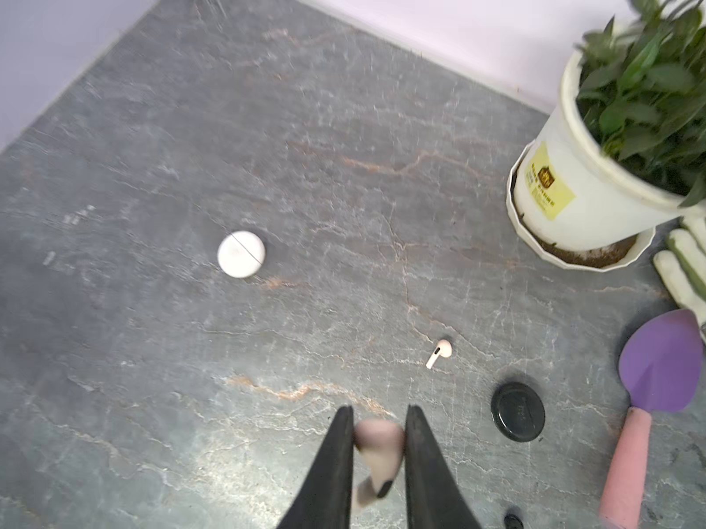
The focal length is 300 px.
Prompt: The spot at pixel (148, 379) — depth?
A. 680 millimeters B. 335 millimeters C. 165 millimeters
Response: B. 335 millimeters

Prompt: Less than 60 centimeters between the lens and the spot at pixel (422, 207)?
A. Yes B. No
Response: A. Yes

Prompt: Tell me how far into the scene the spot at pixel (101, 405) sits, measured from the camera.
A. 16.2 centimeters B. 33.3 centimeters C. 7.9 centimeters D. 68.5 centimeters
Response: B. 33.3 centimeters

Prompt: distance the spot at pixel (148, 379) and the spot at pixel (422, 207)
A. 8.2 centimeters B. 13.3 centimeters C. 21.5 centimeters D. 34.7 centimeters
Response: D. 34.7 centimeters

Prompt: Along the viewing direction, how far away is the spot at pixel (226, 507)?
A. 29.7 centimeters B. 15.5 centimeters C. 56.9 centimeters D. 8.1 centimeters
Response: A. 29.7 centimeters

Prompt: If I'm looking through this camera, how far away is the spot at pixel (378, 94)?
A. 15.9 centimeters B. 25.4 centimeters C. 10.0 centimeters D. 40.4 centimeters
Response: D. 40.4 centimeters

